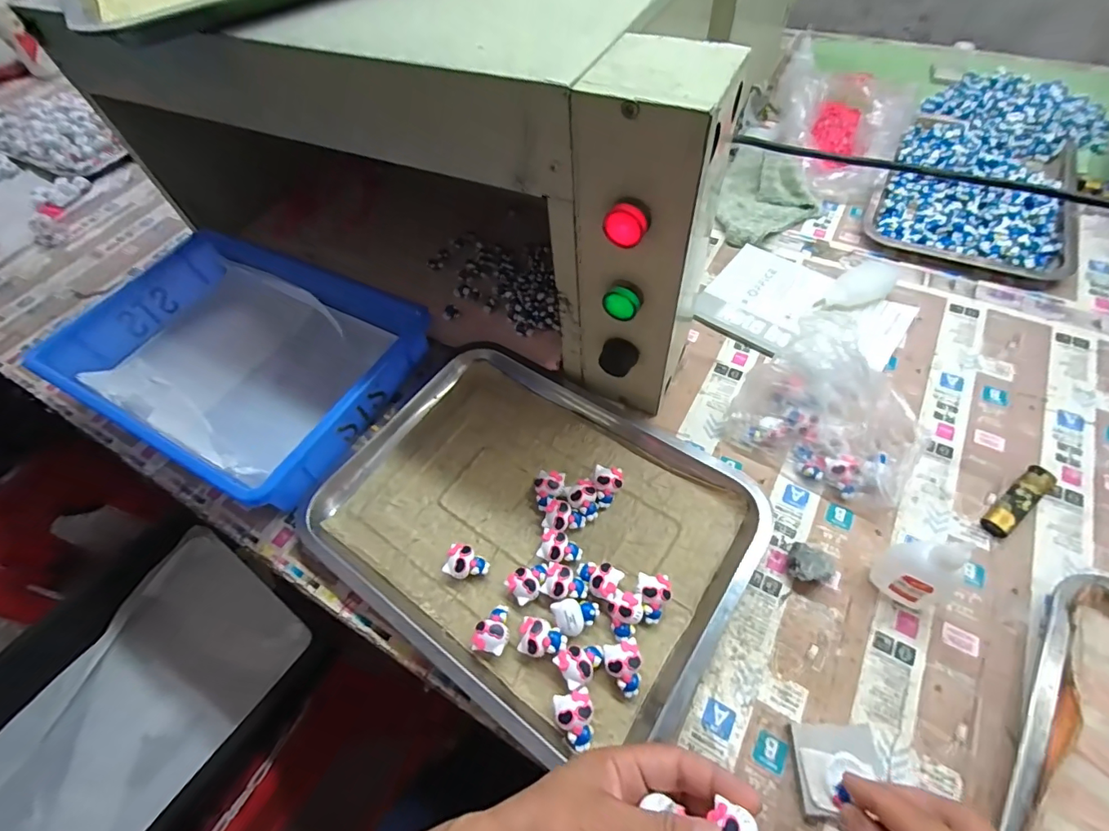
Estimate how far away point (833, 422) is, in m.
0.377
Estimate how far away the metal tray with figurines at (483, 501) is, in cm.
43.2
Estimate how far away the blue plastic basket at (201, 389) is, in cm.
55.8
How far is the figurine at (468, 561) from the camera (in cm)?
40.9
